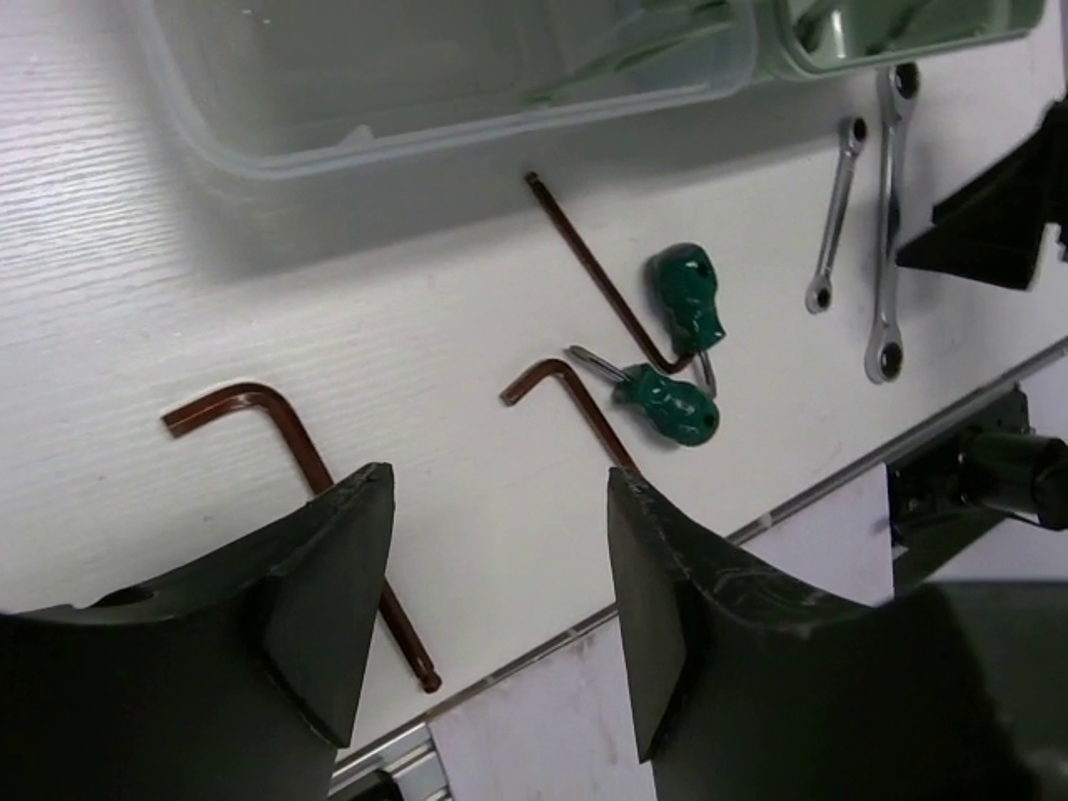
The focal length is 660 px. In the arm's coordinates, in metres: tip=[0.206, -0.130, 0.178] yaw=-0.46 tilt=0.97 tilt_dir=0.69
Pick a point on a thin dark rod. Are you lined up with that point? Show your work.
Thin dark rod: at (601, 276)
Where the gripper would land if it went straight down: (321, 432)
Gap right in the image ≈ 0.147 m
Gap up in the image ≈ 0.081 m
Image right, in the arm's axes = (cos(yaw), sin(yaw)) = (cos(-0.46), sin(-0.46)) = (0.896, -0.444)
Image up, in the arm's axes = (-sin(yaw), cos(yaw)) = (0.444, 0.896)
Move = gap right · image right + gap up · image up = 0.147 · (0.896, -0.444) + 0.081 · (0.444, 0.896) = (0.168, 0.007) m
Goal = tip + move = (0.206, -0.130) + (0.168, 0.007) = (0.374, -0.123) m
Distance to move = √(0.168² + 0.007²) = 0.168 m
Lined up (within 0.02 m)? 0.168 ≥ 0.02, so no
